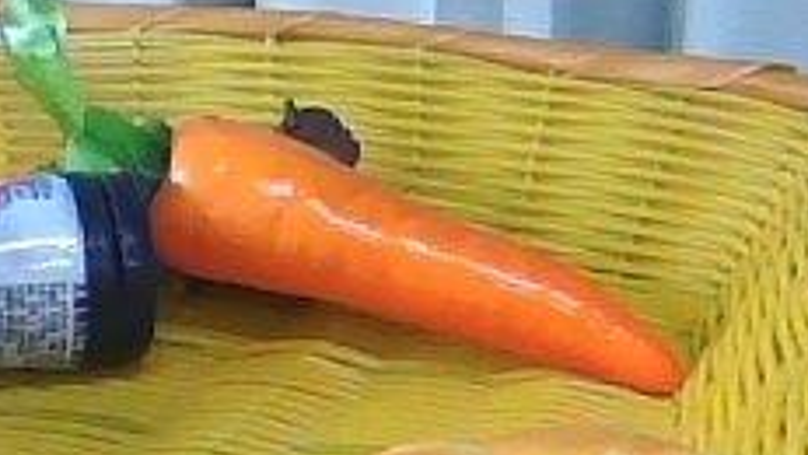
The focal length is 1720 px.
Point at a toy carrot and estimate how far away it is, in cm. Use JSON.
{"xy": [253, 208], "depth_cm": 42.4}
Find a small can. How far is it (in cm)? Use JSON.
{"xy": [12, 274], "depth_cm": 39.6}
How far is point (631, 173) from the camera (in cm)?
50.0
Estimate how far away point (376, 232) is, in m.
0.424
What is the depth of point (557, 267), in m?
0.429
